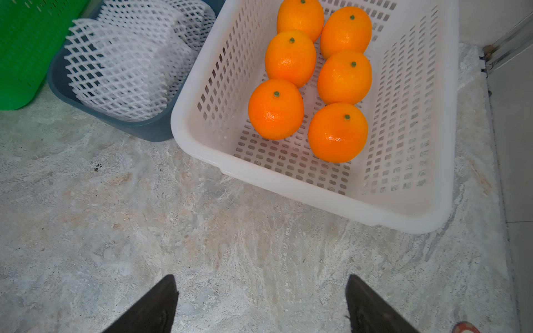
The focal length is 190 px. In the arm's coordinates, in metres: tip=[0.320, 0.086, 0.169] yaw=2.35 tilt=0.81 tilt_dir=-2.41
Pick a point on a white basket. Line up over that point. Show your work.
White basket: pixel (391, 189)
Spot straight below the gripper: (252, 261)
Offset right in the image ~ 0.160 m
Offset up in the image ~ 0.077 m
Image right, in the arm's axes = (cos(yaw), sin(yaw)) = (cos(2.35), sin(2.35)) = (-0.703, 0.711)
Image up, in the arm's axes = (-sin(yaw), cos(yaw)) = (-0.711, -0.703)
Move = offset right * image right + offset up * image up = 0.160 * (-0.703, 0.711) + 0.077 * (-0.711, -0.703) = (-0.167, 0.060) m
New position = tip + move = (0.320, 0.086) + (-0.167, 0.060) = (0.153, 0.146) m
Length of the move = sqrt((-0.167)**2 + 0.060**2) = 0.177 m
Lined up already (within 0.02 m)? 0.177 >= 0.02, so no
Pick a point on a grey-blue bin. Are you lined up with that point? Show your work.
Grey-blue bin: pixel (152, 130)
Spot straight below the gripper: (252, 261)
Offset right in the image ~ -0.130 m
Offset up in the image ~ 0.145 m
Image right, in the arm's axes = (cos(yaw), sin(yaw)) = (cos(2.35), sin(2.35)) = (-0.703, 0.711)
Image up, in the arm's axes = (-sin(yaw), cos(yaw)) = (-0.711, -0.703)
Move = offset right * image right + offset up * image up = -0.130 * (-0.703, 0.711) + 0.145 * (-0.711, -0.703) = (-0.012, -0.194) m
New position = tip + move = (0.320, 0.086) + (-0.012, -0.194) = (0.308, -0.108) m
Length of the move = sqrt((-0.012)**2 + (-0.194)**2) = 0.194 m
Lined up (within 0.02 m)? 0.194 >= 0.02, so no
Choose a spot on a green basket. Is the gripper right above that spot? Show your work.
Green basket: pixel (36, 22)
Spot straight below the gripper: (252, 261)
Offset right in the image ~ -0.318 m
Offset up in the image ~ 0.300 m
Image right, in the arm's axes = (cos(yaw), sin(yaw)) = (cos(2.35), sin(2.35)) = (-0.703, 0.711)
Image up, in the arm's axes = (-sin(yaw), cos(yaw)) = (-0.711, -0.703)
Move = offset right * image right + offset up * image up = -0.318 * (-0.703, 0.711) + 0.300 * (-0.711, -0.703) = (0.010, -0.437) m
New position = tip + move = (0.320, 0.086) + (0.010, -0.437) = (0.330, -0.351) m
Length of the move = sqrt(0.010**2 + (-0.437)**2) = 0.437 m
Lined up (within 0.02 m)? 0.437 >= 0.02, so no
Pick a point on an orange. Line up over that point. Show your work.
Orange: pixel (291, 53)
Spot straight below the gripper: (252, 261)
Offset right in the image ~ 0.048 m
Offset up in the image ~ 0.249 m
Image right, in the arm's axes = (cos(yaw), sin(yaw)) = (cos(2.35), sin(2.35)) = (-0.703, 0.711)
Image up, in the arm's axes = (-sin(yaw), cos(yaw)) = (-0.711, -0.703)
Move = offset right * image right + offset up * image up = 0.048 * (-0.703, 0.711) + 0.249 * (-0.711, -0.703) = (-0.211, -0.141) m
New position = tip + move = (0.320, 0.086) + (-0.211, -0.141) = (0.109, -0.055) m
Length of the move = sqrt((-0.211)**2 + (-0.141)**2) = 0.254 m
Lined up already (within 0.02 m)? 0.254 >= 0.02, so no
